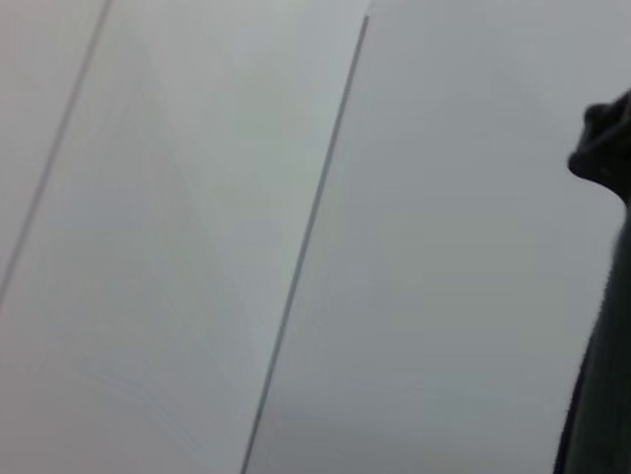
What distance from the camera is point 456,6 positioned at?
0.996 m

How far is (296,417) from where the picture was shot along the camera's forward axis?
0.850 meters

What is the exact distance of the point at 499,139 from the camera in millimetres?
918

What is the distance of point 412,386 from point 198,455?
0.210 metres

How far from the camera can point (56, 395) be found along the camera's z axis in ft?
1.982

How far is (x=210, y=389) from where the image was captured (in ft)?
2.580

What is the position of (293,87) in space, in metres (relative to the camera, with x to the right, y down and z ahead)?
(-0.021, -0.147, 0.878)

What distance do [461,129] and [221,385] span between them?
365 mm

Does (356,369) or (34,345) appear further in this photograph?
(356,369)

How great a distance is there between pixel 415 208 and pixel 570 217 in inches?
5.96

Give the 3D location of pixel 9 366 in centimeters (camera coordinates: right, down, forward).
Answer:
(-19.2, 8.2, 56.2)

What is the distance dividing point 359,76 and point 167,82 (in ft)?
1.096

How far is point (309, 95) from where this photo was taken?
2.994ft

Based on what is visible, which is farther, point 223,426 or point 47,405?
point 223,426

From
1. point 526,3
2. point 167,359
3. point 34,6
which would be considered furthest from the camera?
point 526,3

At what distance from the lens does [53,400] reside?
60.3 cm

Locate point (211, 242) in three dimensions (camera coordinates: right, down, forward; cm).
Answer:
(-8.9, 0.4, 76.4)

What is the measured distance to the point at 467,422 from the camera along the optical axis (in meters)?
0.821

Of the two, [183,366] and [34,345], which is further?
[183,366]

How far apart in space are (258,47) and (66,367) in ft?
1.146

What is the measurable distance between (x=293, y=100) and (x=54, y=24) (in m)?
0.339

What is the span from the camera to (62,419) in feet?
2.010

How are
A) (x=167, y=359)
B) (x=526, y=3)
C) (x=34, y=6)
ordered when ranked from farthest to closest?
(x=526, y=3)
(x=167, y=359)
(x=34, y=6)
